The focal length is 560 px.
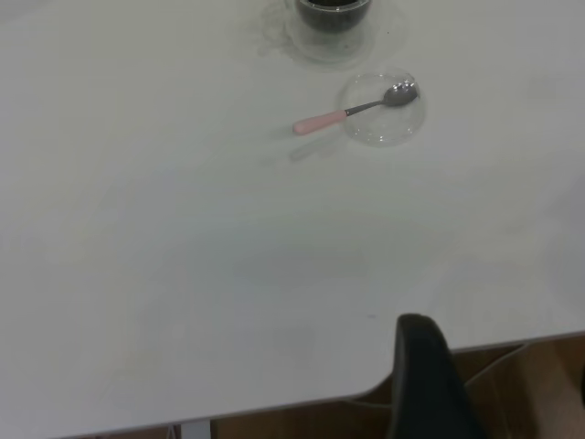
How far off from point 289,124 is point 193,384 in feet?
0.862

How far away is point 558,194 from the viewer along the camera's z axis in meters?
0.515

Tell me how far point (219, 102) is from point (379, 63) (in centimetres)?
17.2

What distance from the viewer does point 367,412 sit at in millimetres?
1291

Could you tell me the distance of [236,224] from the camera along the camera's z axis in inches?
20.07

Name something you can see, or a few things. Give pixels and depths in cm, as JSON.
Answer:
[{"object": "spoon", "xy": [321, 121], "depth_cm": 52.3}]

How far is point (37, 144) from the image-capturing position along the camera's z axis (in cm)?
55.1

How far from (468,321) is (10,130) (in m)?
0.469

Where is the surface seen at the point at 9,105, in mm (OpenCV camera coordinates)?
(-292, -122, 572)

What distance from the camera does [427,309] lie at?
47.1 cm

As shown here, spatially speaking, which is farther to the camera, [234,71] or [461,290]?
[234,71]

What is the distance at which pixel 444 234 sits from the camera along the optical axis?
1.643 ft

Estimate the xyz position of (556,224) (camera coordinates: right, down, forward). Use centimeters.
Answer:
(22.9, -0.2, 50.2)

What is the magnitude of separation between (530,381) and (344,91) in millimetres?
1053

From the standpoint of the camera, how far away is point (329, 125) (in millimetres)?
554

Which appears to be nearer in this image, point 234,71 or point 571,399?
point 234,71

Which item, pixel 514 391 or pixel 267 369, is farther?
pixel 514 391

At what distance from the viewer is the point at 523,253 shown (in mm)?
491
